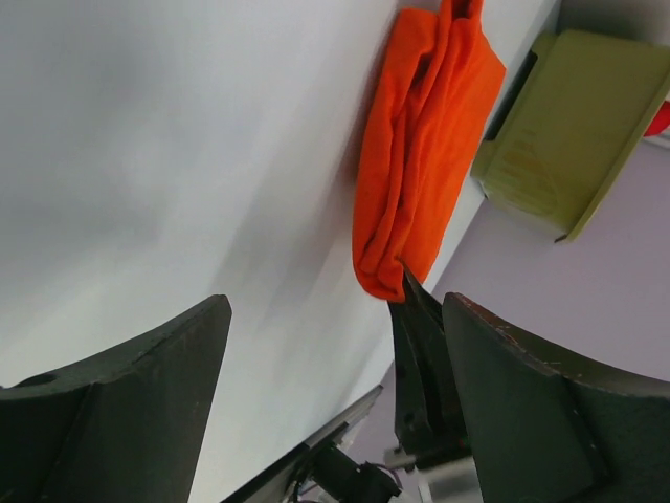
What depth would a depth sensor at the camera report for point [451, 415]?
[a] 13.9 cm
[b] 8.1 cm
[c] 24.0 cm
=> c
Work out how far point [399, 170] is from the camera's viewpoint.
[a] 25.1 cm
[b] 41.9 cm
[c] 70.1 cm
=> a
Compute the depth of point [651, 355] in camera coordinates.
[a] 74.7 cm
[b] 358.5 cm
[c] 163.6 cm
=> a
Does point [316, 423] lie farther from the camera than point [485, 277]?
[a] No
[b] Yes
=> a
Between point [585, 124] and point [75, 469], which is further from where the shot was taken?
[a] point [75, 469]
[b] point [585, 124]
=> b
